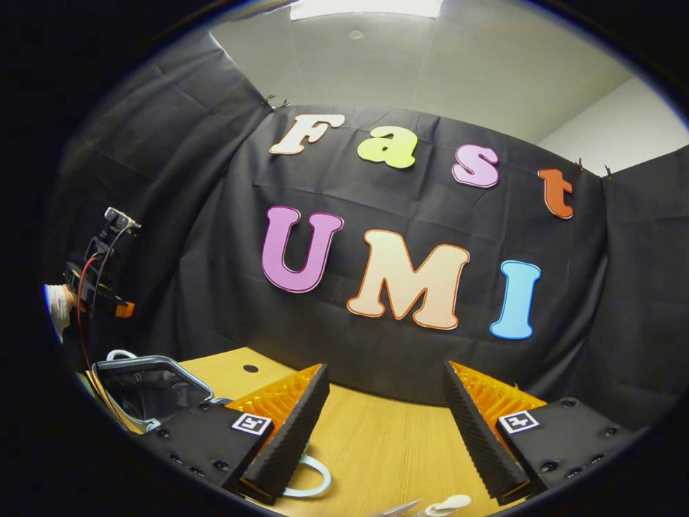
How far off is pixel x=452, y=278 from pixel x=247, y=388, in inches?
29.9 in
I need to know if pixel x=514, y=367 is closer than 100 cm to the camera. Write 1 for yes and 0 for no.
1
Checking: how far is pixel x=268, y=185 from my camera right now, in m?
0.867 m
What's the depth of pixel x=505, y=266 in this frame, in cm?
63.6 cm
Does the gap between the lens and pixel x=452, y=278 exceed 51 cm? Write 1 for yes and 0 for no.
1
